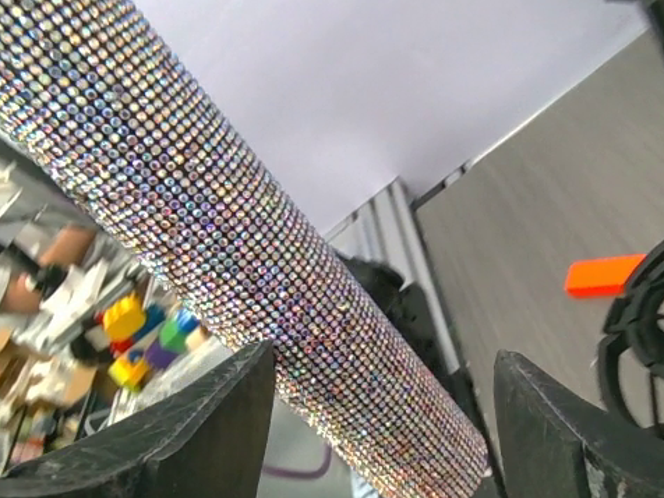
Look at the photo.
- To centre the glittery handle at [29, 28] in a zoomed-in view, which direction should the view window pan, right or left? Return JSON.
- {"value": "left"}
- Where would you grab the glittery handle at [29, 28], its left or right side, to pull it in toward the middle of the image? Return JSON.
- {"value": "right"}
